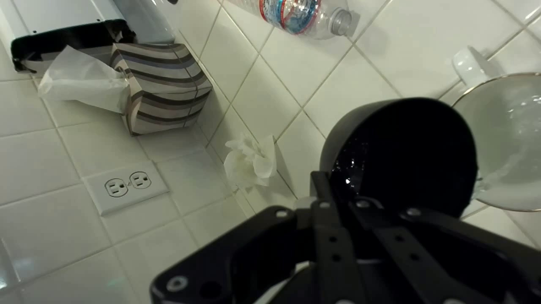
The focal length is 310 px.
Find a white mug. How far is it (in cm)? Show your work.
Position in the image: (498, 107)
Edges: (496, 68), (496, 207)
Size in the image = 207 - 68 = 139 px
Real size ≈ 9.7 cm
Distance from the camera = focal length · real size / size in the image = 310 · 9.7 / 139 = 21.6 cm
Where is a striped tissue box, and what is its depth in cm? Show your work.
Position in the image: (170, 83)
Edges: (155, 45), (170, 128)
Size in the image = √((170 - 155)² + (128 - 45)²) = 84 px
Real size ≈ 14.9 cm
Distance from the camera = focal length · real size / size in the image = 310 · 14.9 / 84 = 55.0 cm
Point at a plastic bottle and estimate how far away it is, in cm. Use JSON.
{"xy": [316, 19], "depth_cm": 34.8}
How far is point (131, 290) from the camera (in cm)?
42.7
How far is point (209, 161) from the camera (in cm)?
61.6
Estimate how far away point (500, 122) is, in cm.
21.3
